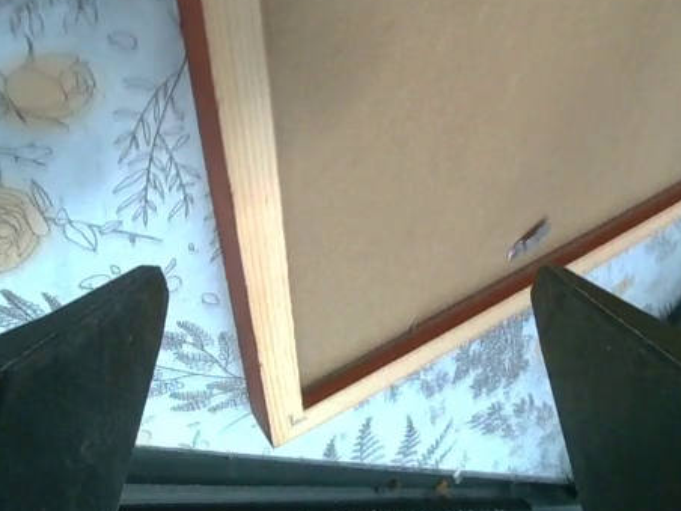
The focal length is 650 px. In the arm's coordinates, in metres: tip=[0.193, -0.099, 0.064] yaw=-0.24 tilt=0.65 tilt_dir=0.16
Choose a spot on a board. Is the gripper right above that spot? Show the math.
Board: pixel (534, 20)
Spot straight below the gripper: (260, 178)
Offset right in the picture ≈ 0.106 m
Offset up in the picture ≈ 0.021 m
Picture right, in the arm's axes = (cos(yaw), sin(yaw)) = (cos(-0.24), sin(-0.24)) = (0.971, -0.238)
Picture up, in the arm's axes = (-sin(yaw), cos(yaw)) = (0.238, 0.971)
Move = offset right × picture right + offset up × picture up = 0.106 × (0.971, -0.238) + 0.021 × (0.238, 0.971) = (0.108, -0.005) m
Goal = tip + move = (0.193, -0.099) + (0.108, -0.005) = (0.301, -0.104) m
Length of the move = √(0.108² + (-0.005)²) = 0.108 m
Lined up (within 0.02 m)? 0.108 ≥ 0.02, so no
